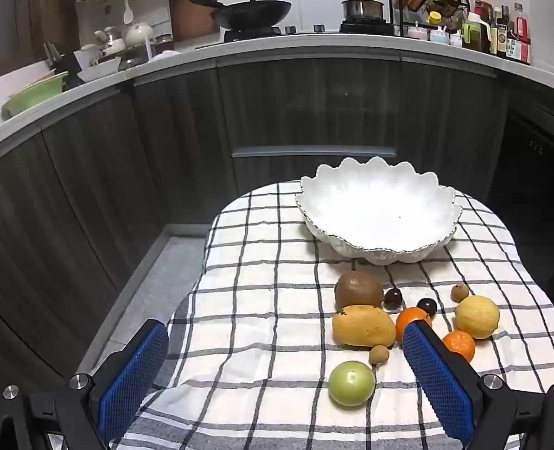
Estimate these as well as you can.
depth from camera for the green fruit at pixel <351, 383>
Report lengths in centimetres.
Answer: 23.4 cm.
As seen in the photo, which lies farther from the camera: the wok at pixel <252, 11> or the empty white scalloped bowl at pixel <378, 211>?
Answer: The wok.
Is point <168, 178> or the kiwi at pixel <359, 290> the nearer one?
Answer: The kiwi at pixel <359, 290>.
Let me know the depth of the mango at pixel <362, 325>. Report lengths in centimetres.
Answer: 29.4 cm.
What's the as-the-crow-flies distance from the lemon at pixel <477, 316> to the green fruit at pixel <351, 383> (centimetres)?
Answer: 17.6 cm.
Estimate the camera's range to point <253, 161>. Report lengths in centimetres.
Answer: 103.2 cm.
Let me know the depth of the lemon at pixel <477, 316>. Report lengths in centimetres.
Answer: 26.5 cm.
